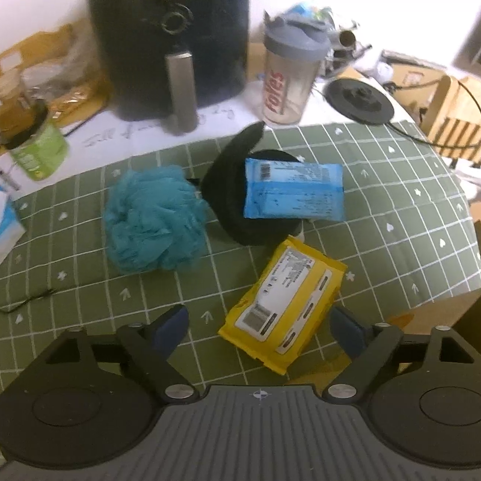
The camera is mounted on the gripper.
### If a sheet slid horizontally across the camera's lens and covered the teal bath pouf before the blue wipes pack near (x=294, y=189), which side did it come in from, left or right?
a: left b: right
a

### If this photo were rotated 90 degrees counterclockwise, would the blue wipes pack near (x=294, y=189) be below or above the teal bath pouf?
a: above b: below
a

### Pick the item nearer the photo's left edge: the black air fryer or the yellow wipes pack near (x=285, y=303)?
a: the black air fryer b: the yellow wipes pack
a

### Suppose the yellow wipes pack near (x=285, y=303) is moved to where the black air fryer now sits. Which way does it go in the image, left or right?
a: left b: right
a

